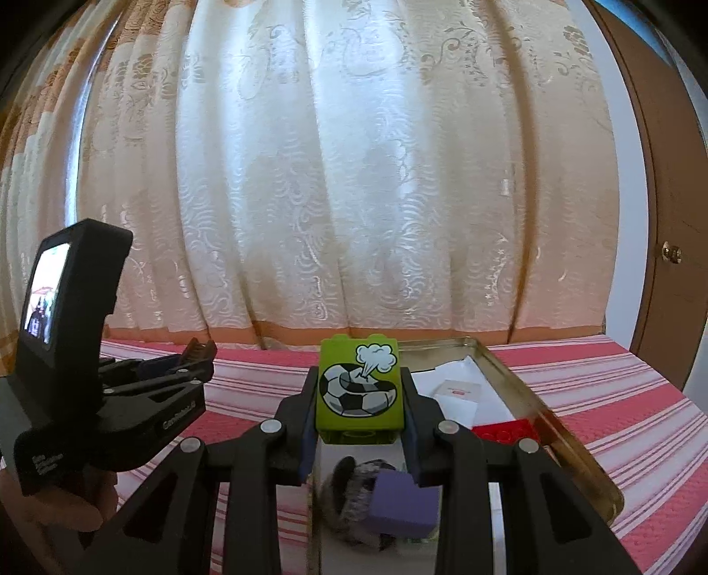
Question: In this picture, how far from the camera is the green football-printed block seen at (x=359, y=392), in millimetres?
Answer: 95 millimetres from the camera.

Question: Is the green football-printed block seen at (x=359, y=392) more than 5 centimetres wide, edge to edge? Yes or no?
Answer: no

